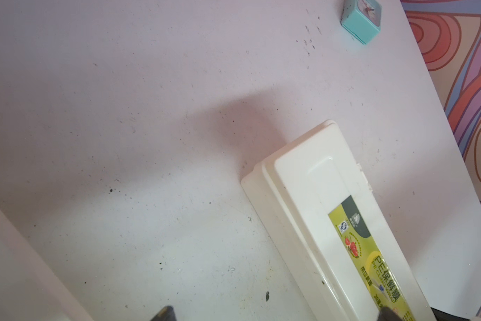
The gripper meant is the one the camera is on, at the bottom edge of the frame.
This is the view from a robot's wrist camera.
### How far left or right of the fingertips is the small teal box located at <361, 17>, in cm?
Right: 14.0cm

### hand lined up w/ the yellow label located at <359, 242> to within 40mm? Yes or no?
No

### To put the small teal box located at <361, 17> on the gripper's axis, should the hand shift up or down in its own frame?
Up

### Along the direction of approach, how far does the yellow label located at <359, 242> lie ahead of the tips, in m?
About 0.103m

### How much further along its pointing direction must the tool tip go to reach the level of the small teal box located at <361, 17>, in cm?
About 38.0cm

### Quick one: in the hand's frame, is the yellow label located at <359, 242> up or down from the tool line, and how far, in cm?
Down: 4.7cm

